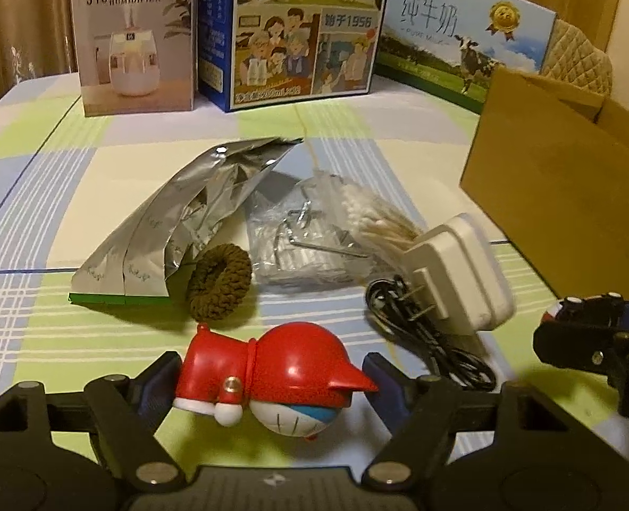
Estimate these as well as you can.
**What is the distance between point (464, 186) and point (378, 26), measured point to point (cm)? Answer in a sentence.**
A straight line from point (464, 186) to point (378, 26) would be 26.3cm long.

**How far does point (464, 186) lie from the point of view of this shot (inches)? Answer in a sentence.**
The range from the camera to point (464, 186) is 14.6in.

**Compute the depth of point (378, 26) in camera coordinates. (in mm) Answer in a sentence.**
Point (378, 26) is at a depth of 466mm.

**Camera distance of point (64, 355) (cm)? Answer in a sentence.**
In this image, the depth of point (64, 355) is roughly 18.6cm.

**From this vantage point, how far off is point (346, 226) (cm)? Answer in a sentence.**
The distance from the camera to point (346, 226) is 23.3cm.

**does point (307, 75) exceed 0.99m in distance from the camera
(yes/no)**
No.

